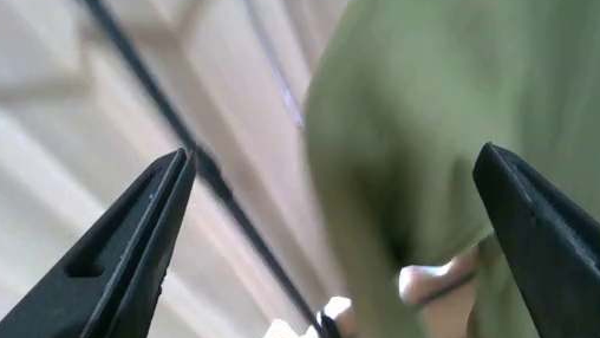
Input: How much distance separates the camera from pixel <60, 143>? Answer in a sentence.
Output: The range from the camera to pixel <60, 143> is 67.7 centimeters.
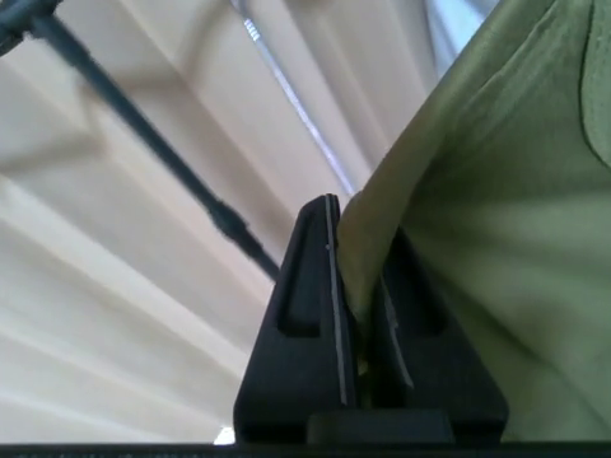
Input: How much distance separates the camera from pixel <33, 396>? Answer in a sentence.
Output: The range from the camera to pixel <33, 396> is 95.3 centimeters.
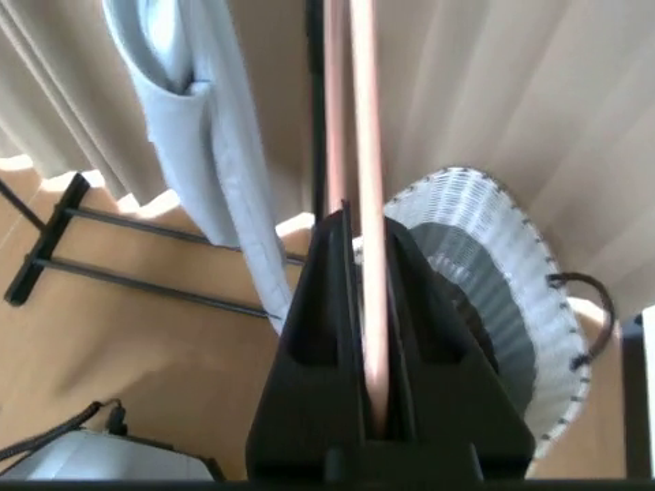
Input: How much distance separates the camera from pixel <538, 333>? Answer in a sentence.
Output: The range from the camera to pixel <538, 333> is 76.5 centimeters.
